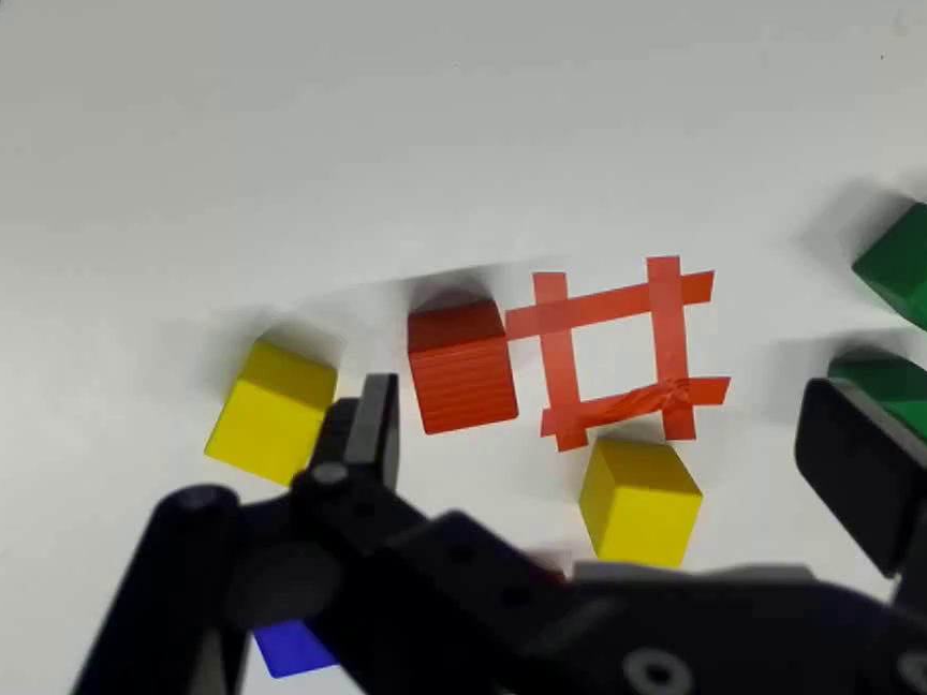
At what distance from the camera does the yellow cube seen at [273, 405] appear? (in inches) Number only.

14.4

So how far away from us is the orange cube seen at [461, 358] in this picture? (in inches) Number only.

14.2

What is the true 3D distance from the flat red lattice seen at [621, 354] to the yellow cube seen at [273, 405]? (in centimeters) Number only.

19.7

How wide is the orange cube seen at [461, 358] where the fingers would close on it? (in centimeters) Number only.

4.8

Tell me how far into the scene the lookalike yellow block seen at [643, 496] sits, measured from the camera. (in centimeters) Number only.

39.7

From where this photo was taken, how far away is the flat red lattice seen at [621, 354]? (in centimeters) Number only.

42.3

